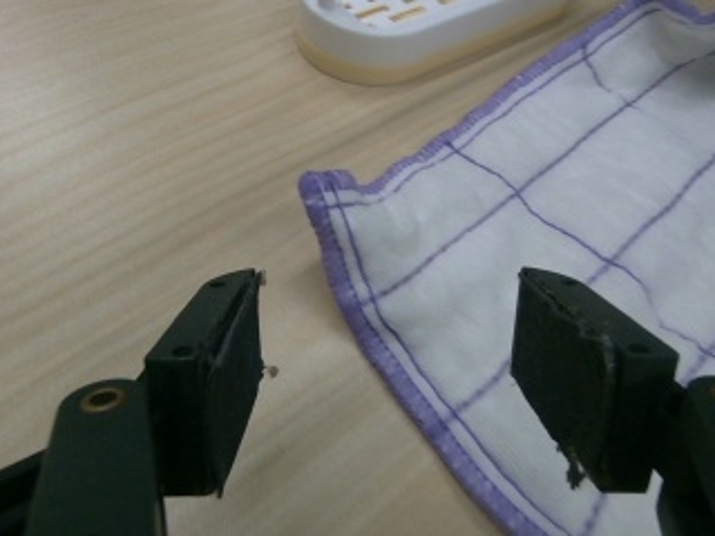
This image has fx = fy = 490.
<question>Which one is more distant from the lens: the point at [564, 492] or the point at [673, 43]?</question>
<answer>the point at [673, 43]</answer>
<question>Of the two, the point at [564, 23] and the point at [501, 295], which one is farther back?</question>
<answer>the point at [564, 23]</answer>
<question>Which is closer to the camera if you compare the point at [378, 369] and the point at [499, 211]?</question>
<answer>the point at [378, 369]</answer>
<question>Find the depth of the point at [649, 130]. Roughly is fine.</question>
<answer>22 centimeters</answer>
